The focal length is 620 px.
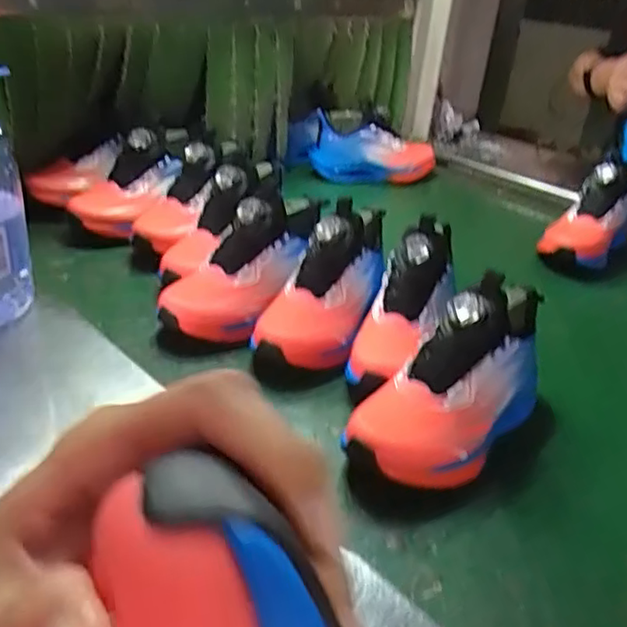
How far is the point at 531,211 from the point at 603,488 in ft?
2.169

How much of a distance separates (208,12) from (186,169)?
23.3 cm

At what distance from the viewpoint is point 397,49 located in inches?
45.26

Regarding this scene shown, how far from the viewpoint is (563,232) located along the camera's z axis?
2.773 ft

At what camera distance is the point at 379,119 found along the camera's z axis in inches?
40.69

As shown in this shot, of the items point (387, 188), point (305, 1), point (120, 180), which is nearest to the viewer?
point (120, 180)

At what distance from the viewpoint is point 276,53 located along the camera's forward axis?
0.962 metres

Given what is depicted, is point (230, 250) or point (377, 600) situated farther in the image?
point (230, 250)

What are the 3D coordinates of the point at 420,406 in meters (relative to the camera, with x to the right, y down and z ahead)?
(0.082, 0.071, 0.476)

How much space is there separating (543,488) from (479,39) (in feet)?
3.531

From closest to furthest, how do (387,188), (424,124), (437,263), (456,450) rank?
(456,450) < (437,263) < (387,188) < (424,124)

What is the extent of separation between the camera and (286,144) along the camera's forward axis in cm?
106.3

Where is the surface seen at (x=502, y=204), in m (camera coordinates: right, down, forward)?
(0.324, -0.188, 1.070)

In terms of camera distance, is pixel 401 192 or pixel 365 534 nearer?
pixel 365 534

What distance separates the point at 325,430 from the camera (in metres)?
0.542

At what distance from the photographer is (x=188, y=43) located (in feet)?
2.958

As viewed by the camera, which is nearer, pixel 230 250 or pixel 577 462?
pixel 577 462

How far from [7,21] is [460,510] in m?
0.669

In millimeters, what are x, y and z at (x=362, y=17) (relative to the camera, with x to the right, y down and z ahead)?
(83, -500, 1052)

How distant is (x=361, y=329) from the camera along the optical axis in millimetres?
597

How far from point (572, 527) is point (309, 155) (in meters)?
0.791

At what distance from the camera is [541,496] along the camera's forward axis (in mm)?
468
